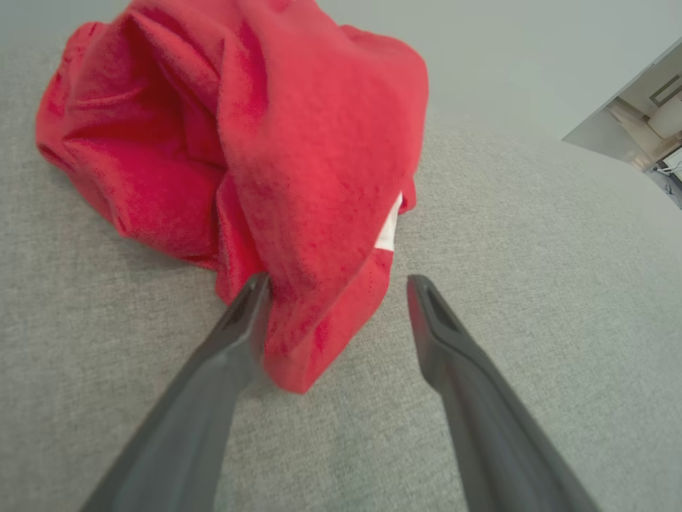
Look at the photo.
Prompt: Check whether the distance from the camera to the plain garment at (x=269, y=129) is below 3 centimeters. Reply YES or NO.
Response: NO

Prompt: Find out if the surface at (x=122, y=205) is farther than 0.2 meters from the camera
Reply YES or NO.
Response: NO

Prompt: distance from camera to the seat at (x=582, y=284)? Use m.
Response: Around 0.258 meters.

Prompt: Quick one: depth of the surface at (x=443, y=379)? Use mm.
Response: Roughly 80 millimeters.

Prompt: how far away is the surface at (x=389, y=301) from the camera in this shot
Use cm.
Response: 16.5 centimeters from the camera.

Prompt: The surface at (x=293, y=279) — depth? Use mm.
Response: That's 89 millimeters.

